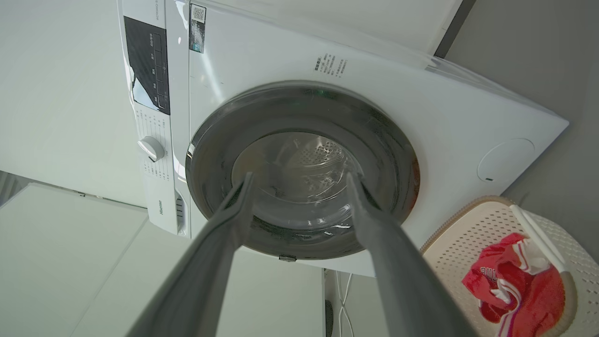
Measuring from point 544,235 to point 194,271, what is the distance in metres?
0.469

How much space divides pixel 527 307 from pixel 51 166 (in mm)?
1911

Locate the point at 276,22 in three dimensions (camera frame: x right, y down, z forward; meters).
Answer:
(-0.029, -0.214, 0.344)

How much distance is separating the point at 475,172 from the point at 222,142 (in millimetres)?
520

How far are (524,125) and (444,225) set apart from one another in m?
0.249

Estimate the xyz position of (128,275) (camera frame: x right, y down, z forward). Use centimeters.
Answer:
(-77.1, 50.9, 104.2)

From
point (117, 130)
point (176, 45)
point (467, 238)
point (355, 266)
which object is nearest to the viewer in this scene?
point (176, 45)

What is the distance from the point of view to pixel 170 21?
348mm

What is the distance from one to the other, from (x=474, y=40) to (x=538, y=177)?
522 millimetres

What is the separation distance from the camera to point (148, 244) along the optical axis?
1.177 metres

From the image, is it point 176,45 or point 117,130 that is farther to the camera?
point 117,130

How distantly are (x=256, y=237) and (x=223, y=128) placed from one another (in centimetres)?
33.6

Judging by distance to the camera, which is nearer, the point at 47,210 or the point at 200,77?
the point at 200,77

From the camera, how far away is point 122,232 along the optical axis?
1.190 meters

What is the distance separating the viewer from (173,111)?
17.32 inches

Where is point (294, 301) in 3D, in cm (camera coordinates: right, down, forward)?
(-1.1, 77.2, 130.3)

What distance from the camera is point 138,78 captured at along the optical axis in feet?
1.370

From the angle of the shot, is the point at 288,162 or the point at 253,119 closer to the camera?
the point at 253,119

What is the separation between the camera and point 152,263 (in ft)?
3.639

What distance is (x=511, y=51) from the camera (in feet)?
1.959

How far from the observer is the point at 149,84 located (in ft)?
1.371

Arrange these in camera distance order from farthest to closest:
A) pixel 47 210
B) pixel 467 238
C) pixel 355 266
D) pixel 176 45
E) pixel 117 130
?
pixel 47 210 → pixel 117 130 → pixel 355 266 → pixel 467 238 → pixel 176 45

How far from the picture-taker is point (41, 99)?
0.959m
